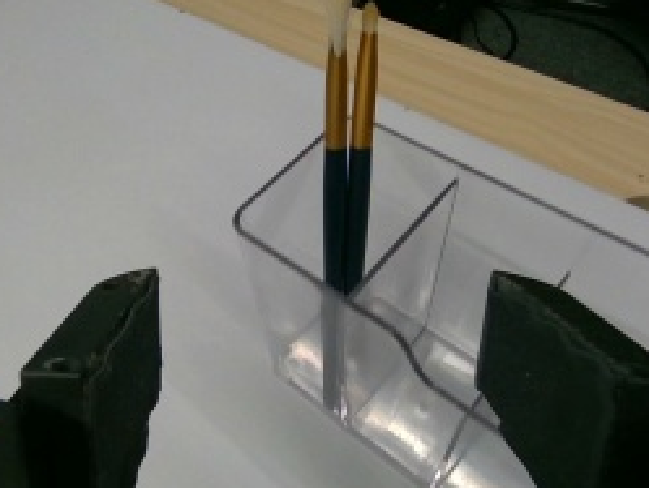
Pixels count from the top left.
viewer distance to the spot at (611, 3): 152.3 cm
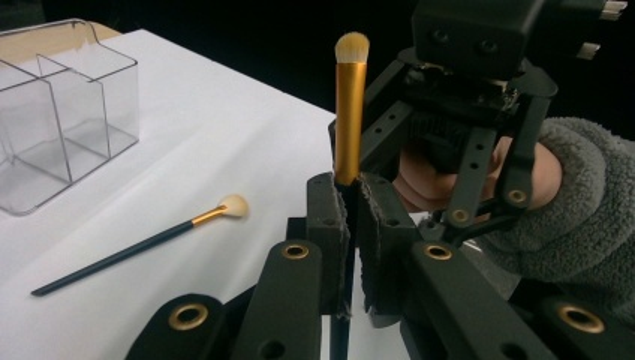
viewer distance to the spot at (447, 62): 15.5 cm
